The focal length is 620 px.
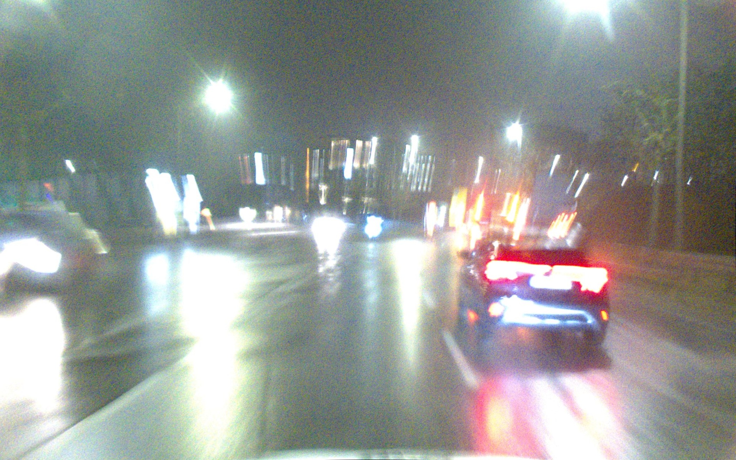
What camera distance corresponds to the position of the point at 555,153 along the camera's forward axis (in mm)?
32335

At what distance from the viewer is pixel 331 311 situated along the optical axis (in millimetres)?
11580

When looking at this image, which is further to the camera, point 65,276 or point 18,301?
point 65,276

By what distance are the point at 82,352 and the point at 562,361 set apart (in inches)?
226

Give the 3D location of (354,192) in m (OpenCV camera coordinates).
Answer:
(-1.73, -2.91, 55.82)

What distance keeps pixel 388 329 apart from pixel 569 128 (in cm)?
2499

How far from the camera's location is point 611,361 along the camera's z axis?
741 cm

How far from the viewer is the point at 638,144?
2134cm

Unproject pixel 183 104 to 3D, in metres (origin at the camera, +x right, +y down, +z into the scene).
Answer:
(-11.95, -7.32, 38.86)

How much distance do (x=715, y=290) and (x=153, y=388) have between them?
14427 mm

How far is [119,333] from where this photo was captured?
8723 millimetres

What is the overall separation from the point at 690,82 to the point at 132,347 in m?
17.9

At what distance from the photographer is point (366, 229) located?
5610cm

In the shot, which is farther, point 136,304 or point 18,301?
point 18,301

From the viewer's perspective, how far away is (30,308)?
13.0 metres

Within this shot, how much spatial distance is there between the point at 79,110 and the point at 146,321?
14.8 meters

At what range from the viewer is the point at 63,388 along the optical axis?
583 centimetres

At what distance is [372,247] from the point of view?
55964 millimetres

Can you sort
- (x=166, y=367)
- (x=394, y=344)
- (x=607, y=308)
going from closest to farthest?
(x=166, y=367) < (x=607, y=308) < (x=394, y=344)

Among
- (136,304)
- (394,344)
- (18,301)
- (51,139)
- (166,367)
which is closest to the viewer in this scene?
(166,367)

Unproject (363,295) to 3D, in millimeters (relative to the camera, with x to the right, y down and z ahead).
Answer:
(-242, 1504, 14136)

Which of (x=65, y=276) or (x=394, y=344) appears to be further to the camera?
(x=65, y=276)

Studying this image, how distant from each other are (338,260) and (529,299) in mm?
49239
